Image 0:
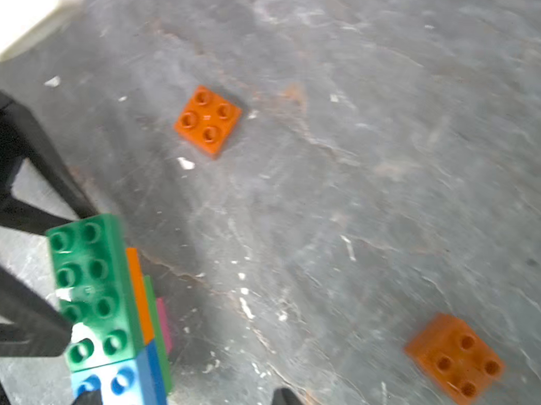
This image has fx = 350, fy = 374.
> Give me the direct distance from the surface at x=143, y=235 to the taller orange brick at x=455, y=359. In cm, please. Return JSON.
{"estimate_cm": 19.1}
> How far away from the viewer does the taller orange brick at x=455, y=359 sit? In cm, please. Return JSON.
{"estimate_cm": 21.5}
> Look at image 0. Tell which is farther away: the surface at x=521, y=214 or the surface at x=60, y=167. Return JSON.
{"estimate": "surface at x=521, y=214"}
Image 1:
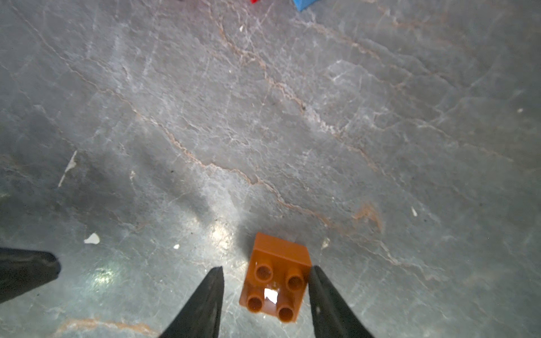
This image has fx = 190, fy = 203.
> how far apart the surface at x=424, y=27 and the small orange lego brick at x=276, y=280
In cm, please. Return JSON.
{"estimate_cm": 14.4}
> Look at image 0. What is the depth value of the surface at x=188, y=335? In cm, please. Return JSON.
{"estimate_cm": 22.0}
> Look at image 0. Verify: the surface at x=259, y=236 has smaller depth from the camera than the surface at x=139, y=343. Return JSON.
{"estimate": false}
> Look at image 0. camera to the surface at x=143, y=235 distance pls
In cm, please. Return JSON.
{"estimate_cm": 22.3}
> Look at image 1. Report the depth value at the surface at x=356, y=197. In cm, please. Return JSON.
{"estimate_cm": 11.0}
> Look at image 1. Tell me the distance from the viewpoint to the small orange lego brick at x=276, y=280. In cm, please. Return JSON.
{"estimate_cm": 9.6}
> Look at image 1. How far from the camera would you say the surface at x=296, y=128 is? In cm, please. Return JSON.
{"estimate_cm": 10.7}
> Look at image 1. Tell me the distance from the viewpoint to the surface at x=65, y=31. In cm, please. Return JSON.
{"estimate_cm": 10.9}
